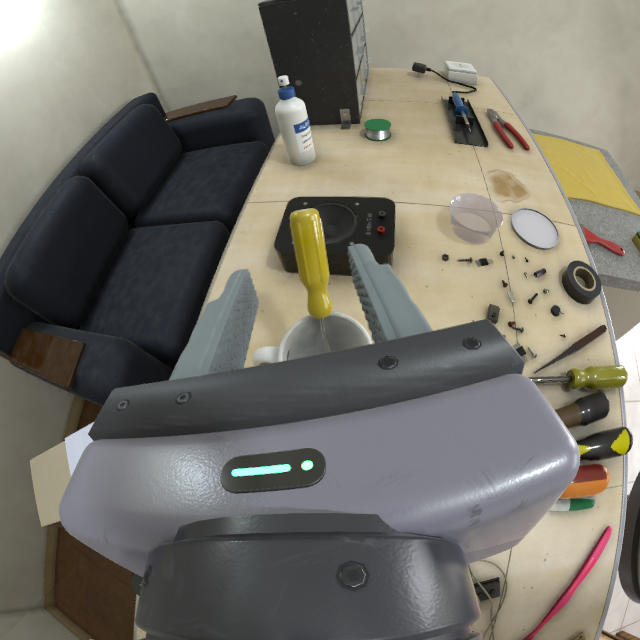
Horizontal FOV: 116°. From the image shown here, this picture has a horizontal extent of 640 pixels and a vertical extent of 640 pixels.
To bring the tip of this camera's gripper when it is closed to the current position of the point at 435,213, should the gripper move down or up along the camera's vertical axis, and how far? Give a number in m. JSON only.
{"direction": "up", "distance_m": 0.134}

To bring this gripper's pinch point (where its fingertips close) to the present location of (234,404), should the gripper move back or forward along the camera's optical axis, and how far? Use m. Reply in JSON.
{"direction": "back", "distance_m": 0.116}

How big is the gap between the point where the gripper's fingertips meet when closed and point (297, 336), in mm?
110

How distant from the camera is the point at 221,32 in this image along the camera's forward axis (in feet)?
4.372

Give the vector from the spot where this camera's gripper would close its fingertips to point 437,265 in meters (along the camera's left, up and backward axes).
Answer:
(-0.165, 0.046, -0.210)

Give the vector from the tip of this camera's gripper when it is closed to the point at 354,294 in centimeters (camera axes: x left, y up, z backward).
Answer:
(-5.4, 0.6, -20.8)

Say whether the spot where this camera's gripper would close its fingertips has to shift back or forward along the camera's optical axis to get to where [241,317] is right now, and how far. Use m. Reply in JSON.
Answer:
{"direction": "back", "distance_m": 0.035}

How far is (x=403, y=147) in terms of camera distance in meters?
0.527

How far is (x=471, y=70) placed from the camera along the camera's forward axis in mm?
631

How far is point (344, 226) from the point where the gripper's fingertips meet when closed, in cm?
24.2

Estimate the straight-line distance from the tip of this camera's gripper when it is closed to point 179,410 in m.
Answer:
0.126

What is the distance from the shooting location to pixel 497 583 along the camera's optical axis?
202 mm

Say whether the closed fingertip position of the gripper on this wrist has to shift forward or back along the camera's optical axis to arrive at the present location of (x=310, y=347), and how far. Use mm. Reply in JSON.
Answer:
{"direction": "forward", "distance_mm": 134}

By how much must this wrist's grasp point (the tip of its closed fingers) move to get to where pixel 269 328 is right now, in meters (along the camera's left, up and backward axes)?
(0.051, -0.037, -0.203)

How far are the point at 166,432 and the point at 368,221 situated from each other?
0.368 m

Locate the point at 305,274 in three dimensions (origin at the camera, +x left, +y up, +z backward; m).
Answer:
(0.011, 0.036, -0.246)

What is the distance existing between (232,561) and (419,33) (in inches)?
83.79

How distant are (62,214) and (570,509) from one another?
1662mm

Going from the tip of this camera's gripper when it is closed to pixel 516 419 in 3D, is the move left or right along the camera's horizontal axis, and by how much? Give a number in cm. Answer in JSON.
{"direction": "right", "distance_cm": 4.6}

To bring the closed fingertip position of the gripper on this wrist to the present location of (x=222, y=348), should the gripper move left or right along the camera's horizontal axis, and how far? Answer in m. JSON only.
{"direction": "left", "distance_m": 0.026}
